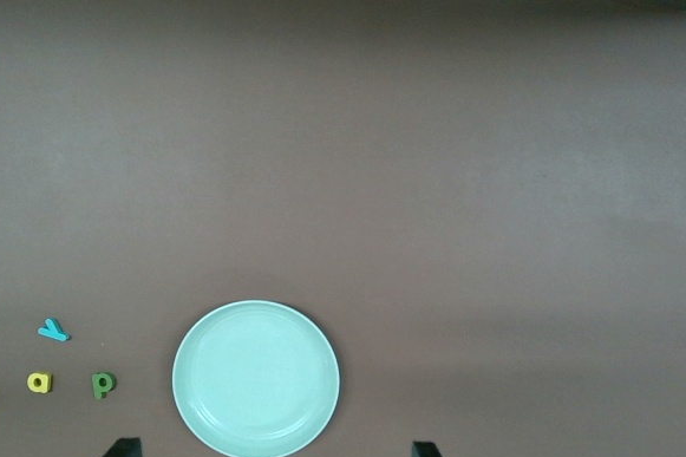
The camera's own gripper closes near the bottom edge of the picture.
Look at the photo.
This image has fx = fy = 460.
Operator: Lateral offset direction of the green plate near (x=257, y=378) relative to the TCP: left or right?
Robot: left
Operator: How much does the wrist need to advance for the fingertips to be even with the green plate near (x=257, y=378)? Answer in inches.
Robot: 15.4 in
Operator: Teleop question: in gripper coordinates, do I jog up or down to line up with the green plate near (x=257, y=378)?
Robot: down
